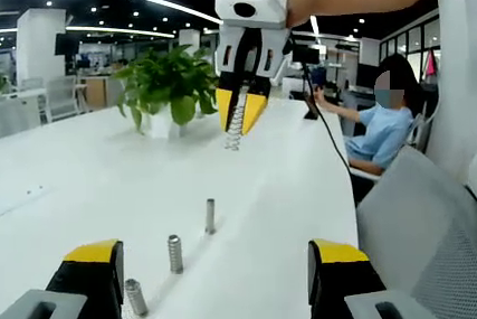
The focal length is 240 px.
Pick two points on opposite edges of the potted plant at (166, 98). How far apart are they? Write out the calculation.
True span ≈ 26.8 cm
Edges: (163, 53), (170, 136)
Apparent span = √((170 − 163)² + (136 − 53)²) = 83 px
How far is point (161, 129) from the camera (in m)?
0.754
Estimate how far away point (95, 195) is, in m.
0.423
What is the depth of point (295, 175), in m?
0.543
